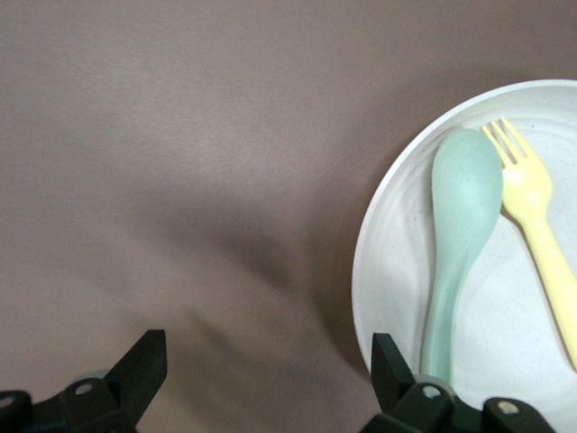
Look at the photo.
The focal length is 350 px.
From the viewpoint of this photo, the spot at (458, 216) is 178 mm away.
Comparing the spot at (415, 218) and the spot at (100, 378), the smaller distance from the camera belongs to the spot at (100, 378).
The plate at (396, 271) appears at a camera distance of 196 mm.
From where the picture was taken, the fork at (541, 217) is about 189 mm away.
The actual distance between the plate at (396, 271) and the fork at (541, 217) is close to 84 mm.
